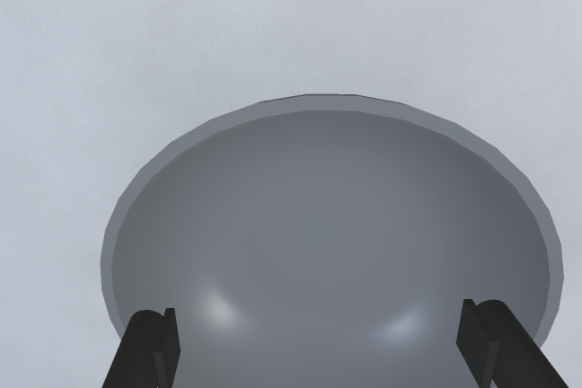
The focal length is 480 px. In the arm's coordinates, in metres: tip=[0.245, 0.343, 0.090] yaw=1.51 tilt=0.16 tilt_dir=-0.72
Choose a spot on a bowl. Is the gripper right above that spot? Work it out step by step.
Bowl: at (330, 264)
Spot straight below the gripper: (319, 236)
Gap right in the picture ≈ 0.004 m
Gap up in the picture ≈ -0.011 m
Picture right, in the arm's axes = (cos(yaw), sin(yaw)) = (cos(1.51), sin(1.51)) = (0.061, 0.998)
Picture up, in the arm's axes = (-sin(yaw), cos(yaw)) = (-0.998, 0.061)
Move = gap right × picture right + gap up × picture up = 0.004 × (0.061, 0.998) + (-0.011) × (-0.998, 0.061) = (0.011, 0.003) m
Goal = tip + move = (0.245, 0.343) + (0.011, 0.003) = (0.256, 0.346) m
Length of the move = √(0.011² + 0.003²) = 0.011 m
Lined up (within 0.02 m)? 0.011 < 0.02, so yes
